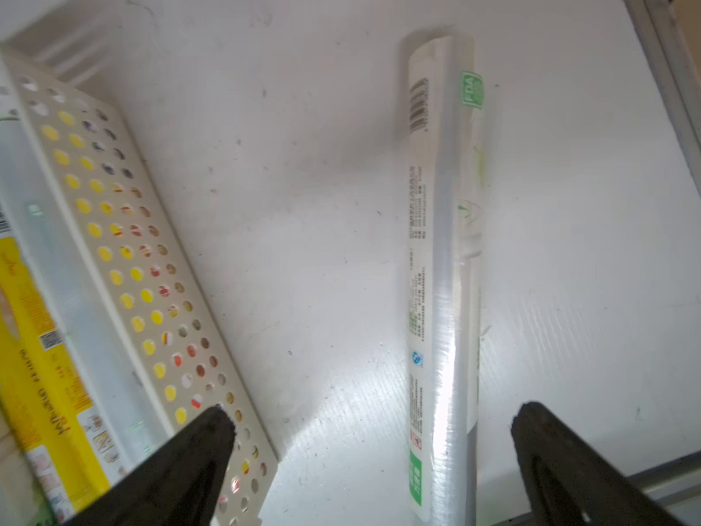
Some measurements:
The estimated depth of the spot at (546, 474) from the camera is 3 in.
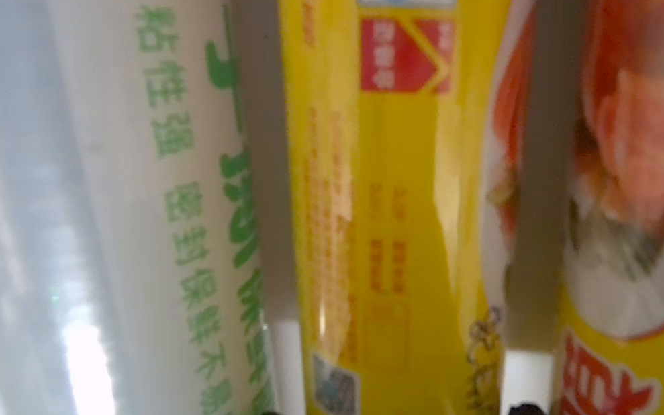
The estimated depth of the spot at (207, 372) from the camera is 4 in.
